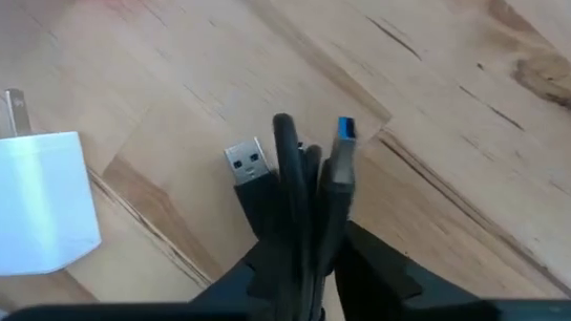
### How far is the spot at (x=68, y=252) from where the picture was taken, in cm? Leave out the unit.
10.9

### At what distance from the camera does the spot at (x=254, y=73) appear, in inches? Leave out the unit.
4.4

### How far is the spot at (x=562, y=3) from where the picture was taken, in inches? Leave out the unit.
3.8

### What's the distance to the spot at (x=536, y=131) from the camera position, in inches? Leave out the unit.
4.0

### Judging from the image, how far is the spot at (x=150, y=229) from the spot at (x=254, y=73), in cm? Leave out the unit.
6.9

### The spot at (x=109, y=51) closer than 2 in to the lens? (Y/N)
N

